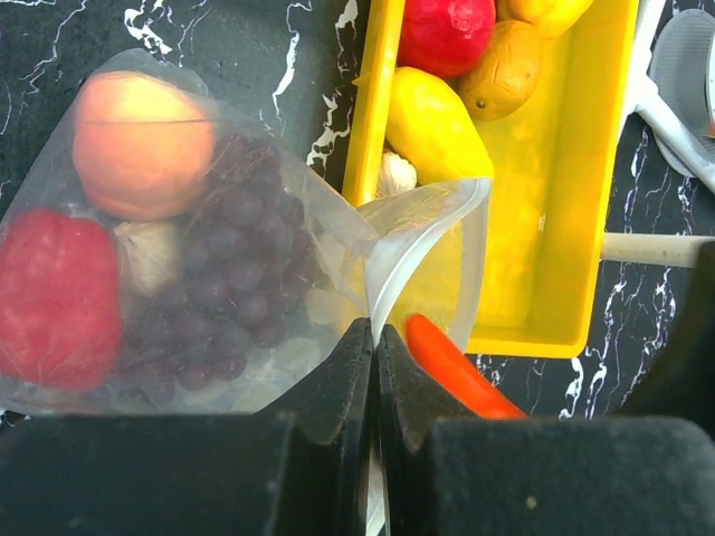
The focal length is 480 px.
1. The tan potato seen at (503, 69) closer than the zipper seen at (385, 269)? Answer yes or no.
No.
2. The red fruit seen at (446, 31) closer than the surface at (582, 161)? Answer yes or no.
Yes.
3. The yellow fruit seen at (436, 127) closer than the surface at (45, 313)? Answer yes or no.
No.
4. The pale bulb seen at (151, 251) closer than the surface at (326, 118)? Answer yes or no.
Yes.
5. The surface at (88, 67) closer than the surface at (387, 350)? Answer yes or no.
No.
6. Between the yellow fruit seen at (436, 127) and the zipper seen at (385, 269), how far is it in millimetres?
229 mm.
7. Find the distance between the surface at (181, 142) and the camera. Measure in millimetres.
298 mm.
